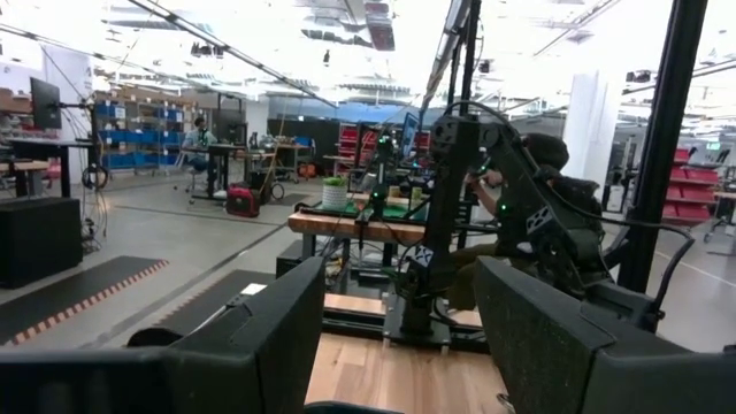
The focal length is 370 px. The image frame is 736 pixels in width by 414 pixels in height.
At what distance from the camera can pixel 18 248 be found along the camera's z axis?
261.3cm

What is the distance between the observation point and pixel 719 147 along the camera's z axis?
4924 millimetres

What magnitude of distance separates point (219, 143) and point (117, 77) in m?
1.689

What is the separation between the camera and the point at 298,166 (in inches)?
232.98

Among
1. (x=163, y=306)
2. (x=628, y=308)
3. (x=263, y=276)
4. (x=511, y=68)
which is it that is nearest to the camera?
(x=628, y=308)

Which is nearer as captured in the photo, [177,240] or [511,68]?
[177,240]

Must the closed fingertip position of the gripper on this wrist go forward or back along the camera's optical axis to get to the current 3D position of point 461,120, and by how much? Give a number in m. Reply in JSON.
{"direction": "forward", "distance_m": 0.474}

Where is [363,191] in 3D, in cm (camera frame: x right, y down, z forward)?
(-3.5, -9.8, 204.4)

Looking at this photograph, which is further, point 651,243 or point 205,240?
point 205,240

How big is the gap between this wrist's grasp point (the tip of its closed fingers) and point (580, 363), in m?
0.055

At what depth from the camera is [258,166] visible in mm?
5792

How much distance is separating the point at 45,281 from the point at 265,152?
3.358m

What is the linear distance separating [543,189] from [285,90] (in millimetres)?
5767

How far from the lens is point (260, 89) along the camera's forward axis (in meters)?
5.790

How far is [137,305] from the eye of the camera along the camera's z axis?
2.550 meters

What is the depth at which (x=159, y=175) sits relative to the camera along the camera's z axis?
20.649ft

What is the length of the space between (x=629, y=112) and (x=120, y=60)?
22.868 ft

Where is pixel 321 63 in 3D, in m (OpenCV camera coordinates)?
(-0.728, -2.165, 5.523)

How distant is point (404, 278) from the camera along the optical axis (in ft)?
2.286

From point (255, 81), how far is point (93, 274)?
377.6cm

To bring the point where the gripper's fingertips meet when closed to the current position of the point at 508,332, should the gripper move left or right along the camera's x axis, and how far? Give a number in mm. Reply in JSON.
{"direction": "right", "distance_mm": 22}

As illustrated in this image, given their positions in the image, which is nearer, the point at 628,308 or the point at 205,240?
the point at 628,308

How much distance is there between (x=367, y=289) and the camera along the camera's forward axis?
2.555 meters

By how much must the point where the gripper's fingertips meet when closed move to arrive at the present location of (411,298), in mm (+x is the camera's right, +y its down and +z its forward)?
(65, 146, 581)

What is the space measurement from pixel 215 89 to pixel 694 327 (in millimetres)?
6406

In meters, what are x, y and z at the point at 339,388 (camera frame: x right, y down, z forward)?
(-0.046, 0.271, 0.562)

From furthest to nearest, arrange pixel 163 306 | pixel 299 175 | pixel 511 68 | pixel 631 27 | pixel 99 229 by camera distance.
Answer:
1. pixel 299 175
2. pixel 511 68
3. pixel 99 229
4. pixel 631 27
5. pixel 163 306
